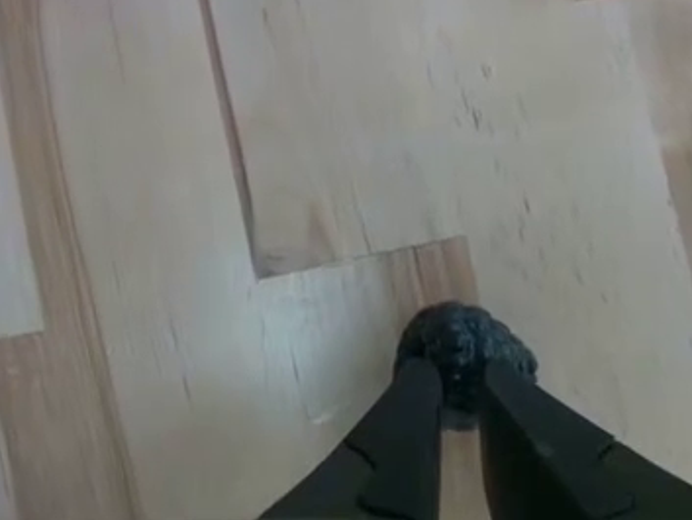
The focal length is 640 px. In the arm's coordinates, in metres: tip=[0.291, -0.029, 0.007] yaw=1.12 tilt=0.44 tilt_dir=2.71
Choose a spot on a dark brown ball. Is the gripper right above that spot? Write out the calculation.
Dark brown ball: pixel (463, 348)
Going straight down, the gripper lands at: (466, 378)
Error right in the picture ≈ -0.001 m
Error up in the picture ≈ 0.006 m
Picture right, in the arm's axes = (cos(yaw), sin(yaw)) = (cos(1.12), sin(1.12)) = (0.436, 0.900)
Picture up, in the arm's axes = (-sin(yaw), cos(yaw)) = (-0.900, 0.436)
Move = error right * picture right + error up * picture up = -0.001 * (0.436, 0.900) + 0.006 * (-0.900, 0.436) = (-0.006, 0.002) m
Goal = tip + move = (0.291, -0.029) + (-0.006, 0.002) = (0.285, -0.027) m
Distance to move = sqrt((-0.006)^2 + 0.002^2) = 0.006 m
Lined up (within 0.02 m)? 0.006 < 0.02, so yes
